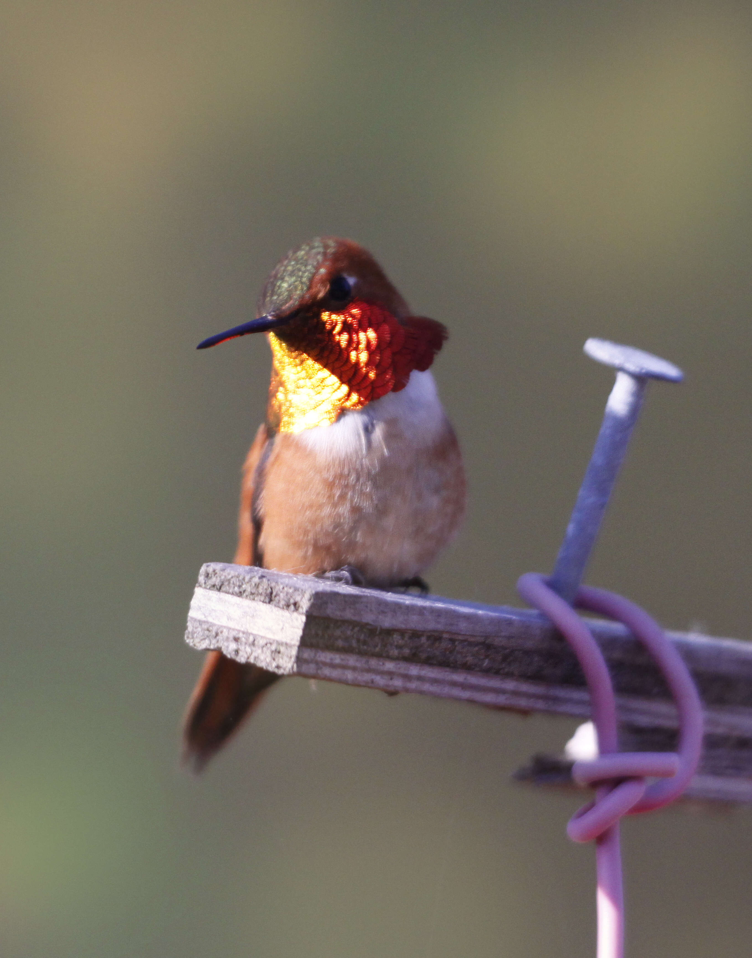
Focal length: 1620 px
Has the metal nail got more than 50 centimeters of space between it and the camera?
no
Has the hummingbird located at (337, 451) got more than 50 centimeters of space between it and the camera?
no
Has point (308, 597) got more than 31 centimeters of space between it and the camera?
no
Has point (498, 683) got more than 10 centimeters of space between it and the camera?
yes
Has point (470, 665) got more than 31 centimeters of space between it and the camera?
no
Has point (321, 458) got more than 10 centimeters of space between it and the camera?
yes
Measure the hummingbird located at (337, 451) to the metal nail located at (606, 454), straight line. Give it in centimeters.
3.8
